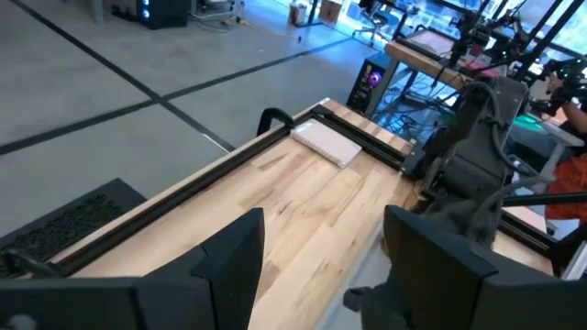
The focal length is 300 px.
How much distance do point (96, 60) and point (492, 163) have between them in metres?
2.893

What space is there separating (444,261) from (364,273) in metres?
0.518

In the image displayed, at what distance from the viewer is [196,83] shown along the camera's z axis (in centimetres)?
253.4

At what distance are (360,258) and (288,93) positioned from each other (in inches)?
96.52

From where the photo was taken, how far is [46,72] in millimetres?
2085

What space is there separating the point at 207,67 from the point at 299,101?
933 millimetres

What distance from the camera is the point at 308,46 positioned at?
159.39 inches

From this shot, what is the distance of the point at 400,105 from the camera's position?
9.970 ft

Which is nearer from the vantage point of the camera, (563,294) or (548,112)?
(563,294)

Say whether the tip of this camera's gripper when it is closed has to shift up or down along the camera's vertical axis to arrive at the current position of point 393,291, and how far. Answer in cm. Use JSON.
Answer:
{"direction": "down", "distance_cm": 11.6}

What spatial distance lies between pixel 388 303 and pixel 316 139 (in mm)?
560

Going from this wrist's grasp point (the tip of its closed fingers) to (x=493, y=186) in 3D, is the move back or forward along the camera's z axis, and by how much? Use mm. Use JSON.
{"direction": "forward", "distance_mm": 207}

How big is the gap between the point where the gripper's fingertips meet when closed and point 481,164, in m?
0.301

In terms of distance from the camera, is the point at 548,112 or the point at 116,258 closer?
the point at 116,258

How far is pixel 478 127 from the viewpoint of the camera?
364 mm

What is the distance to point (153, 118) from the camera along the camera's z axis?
203.3 cm

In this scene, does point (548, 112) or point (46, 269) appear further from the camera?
point (548, 112)

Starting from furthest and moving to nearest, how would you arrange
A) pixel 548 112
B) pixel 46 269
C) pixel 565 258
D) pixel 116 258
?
pixel 548 112
pixel 565 258
pixel 116 258
pixel 46 269

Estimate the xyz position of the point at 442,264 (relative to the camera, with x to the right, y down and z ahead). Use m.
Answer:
(0.035, 0.023, 0.070)

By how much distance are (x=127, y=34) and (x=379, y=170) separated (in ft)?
10.162

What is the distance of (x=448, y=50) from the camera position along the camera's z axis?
7.055ft

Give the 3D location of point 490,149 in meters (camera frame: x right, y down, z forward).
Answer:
(0.229, -0.022, 0.348)

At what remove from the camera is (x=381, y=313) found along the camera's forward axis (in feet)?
0.972

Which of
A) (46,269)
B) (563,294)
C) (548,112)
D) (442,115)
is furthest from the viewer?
(442,115)

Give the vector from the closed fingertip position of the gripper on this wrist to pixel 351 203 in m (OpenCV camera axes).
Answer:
(0.117, 0.063, 0.575)

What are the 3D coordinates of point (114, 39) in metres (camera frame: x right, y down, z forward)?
(-1.684, -1.189, 2.717)

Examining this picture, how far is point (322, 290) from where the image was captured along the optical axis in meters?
0.504
